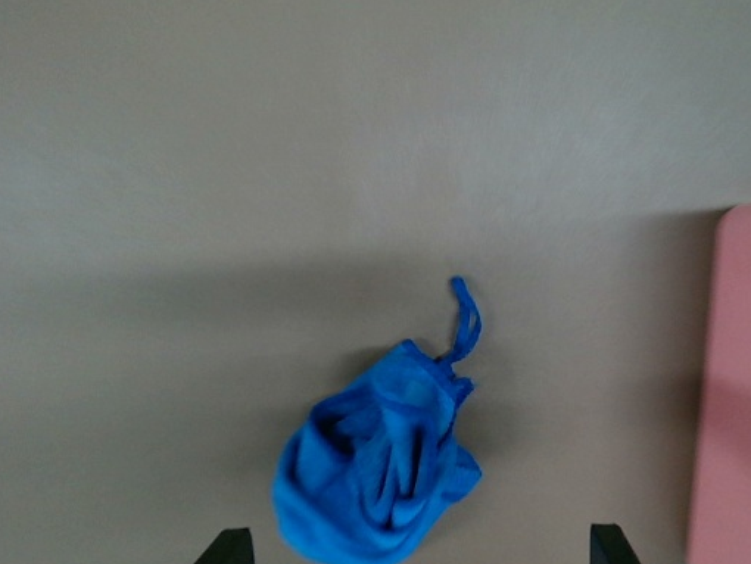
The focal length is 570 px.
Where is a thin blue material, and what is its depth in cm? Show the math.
Position in the image: (376, 466)
Opposite edges: (351, 386), (461, 497)
Apparent span = sqrt((461 - 351)^2 + (497 - 386)^2) = 156 px
Real span: about 7.8 cm
Depth = focal length * real span / apparent span = 570 * 7.8 / 156 = 28.5 cm
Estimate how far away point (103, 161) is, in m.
0.275
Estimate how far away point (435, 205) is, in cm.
28.2
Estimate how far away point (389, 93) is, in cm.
27.0
